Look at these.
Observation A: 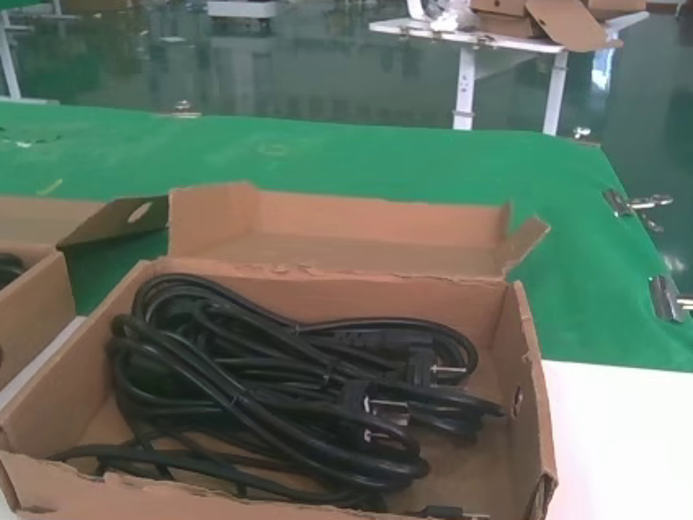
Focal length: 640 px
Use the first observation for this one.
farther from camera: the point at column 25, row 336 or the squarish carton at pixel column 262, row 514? the point at column 25, row 336
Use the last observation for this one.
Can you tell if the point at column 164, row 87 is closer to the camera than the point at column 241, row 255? no
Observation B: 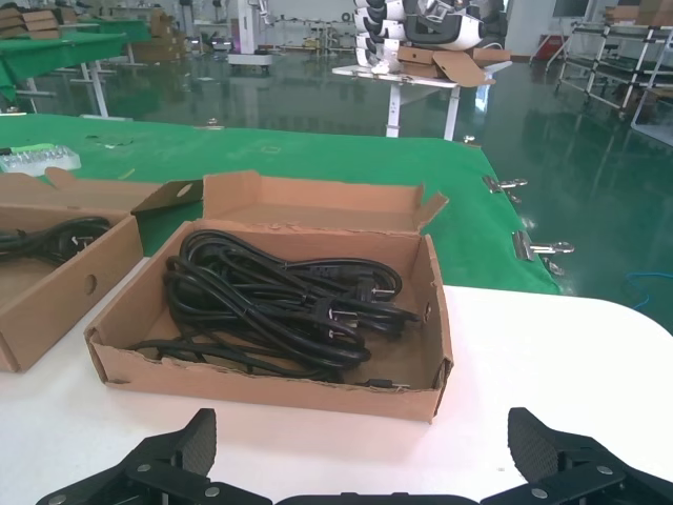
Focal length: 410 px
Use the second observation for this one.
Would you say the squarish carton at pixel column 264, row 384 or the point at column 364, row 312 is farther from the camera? the point at column 364, row 312
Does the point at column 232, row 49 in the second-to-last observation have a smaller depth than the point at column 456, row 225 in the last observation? no
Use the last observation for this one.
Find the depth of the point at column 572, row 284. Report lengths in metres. approximately 1.607 meters
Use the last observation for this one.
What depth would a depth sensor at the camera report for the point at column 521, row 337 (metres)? approximately 0.362 meters
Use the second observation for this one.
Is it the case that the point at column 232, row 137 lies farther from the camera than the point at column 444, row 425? yes
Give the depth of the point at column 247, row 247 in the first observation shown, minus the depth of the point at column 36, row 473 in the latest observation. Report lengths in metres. 0.315 meters
